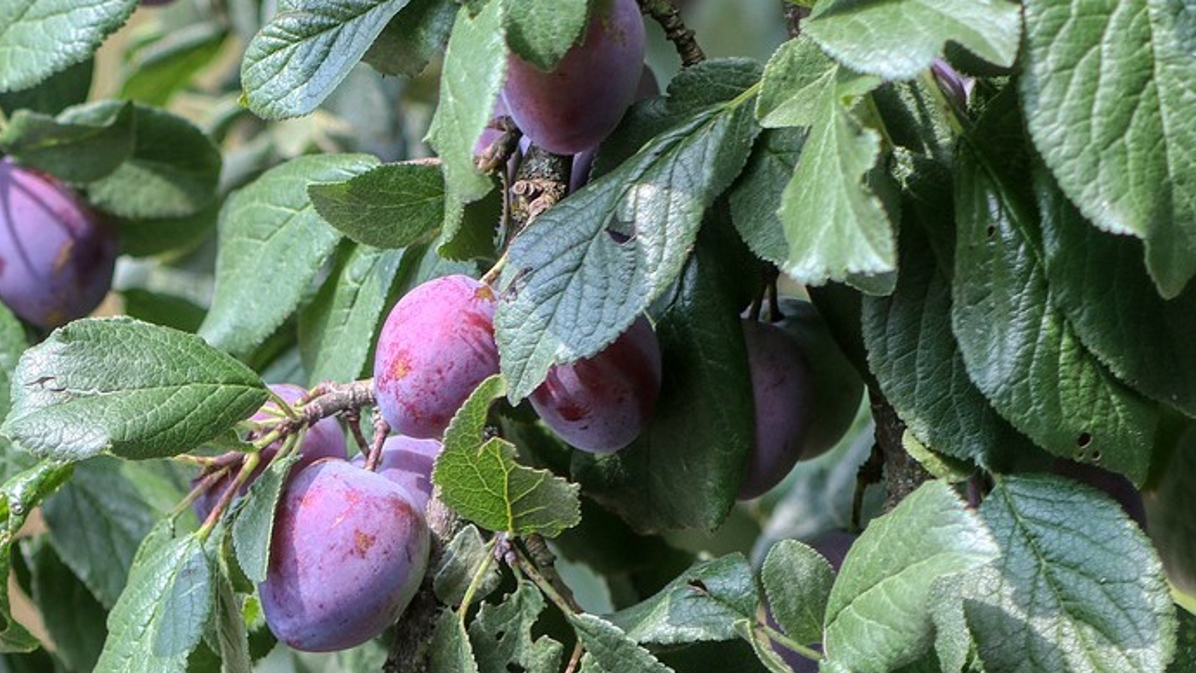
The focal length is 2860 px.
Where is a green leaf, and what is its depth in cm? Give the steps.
Position in the image: (1034, 324)
Opposite edges: (963, 147), (1113, 471)
Size in pixels = √((1113 − 963)² + (471 − 147)²) = 357 px
Real size ≈ 7.1 cm
Distance = focal length × real size / size in pixels = 2860 × 7.1 / 357 = 56.9 cm
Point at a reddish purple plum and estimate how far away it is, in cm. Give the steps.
Position in the image: (343, 557)
Opposite edges: (310, 653), (371, 473)
Size in pixels = √((371 − 310)² + (653 − 473)²) = 190 px
Real size ≈ 4.0 cm
Distance = focal length × real size / size in pixels = 2860 × 4.0 / 190 = 60.2 cm
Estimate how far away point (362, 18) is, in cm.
59.8
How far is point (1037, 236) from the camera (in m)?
0.563
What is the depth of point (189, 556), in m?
0.604
